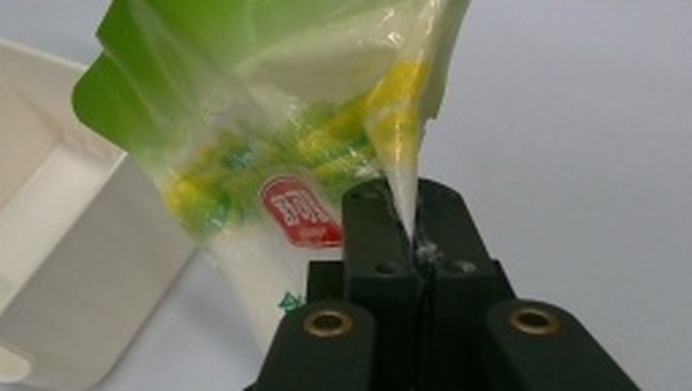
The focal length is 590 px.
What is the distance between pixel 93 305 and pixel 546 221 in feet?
0.710

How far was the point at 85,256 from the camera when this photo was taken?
0.848ft

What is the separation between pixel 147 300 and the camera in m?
0.304

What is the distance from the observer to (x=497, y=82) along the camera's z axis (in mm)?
338

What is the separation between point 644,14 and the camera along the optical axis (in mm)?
333

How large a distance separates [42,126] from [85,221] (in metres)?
0.183

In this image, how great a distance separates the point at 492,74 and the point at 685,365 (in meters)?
0.185

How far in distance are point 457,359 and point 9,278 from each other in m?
0.363

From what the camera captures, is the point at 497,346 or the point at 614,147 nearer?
the point at 497,346

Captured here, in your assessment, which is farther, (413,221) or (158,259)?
(158,259)

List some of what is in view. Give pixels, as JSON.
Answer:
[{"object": "bag", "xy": [305, 61]}]

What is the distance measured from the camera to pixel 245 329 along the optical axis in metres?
0.298

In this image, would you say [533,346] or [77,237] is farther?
[77,237]

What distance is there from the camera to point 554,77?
327mm

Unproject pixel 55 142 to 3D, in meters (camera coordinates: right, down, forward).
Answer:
(-0.198, -0.036, 0.409)

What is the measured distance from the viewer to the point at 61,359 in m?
0.266

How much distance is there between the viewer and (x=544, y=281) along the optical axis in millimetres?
267

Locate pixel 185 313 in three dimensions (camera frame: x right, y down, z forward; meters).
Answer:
(-0.085, 0.063, 0.314)
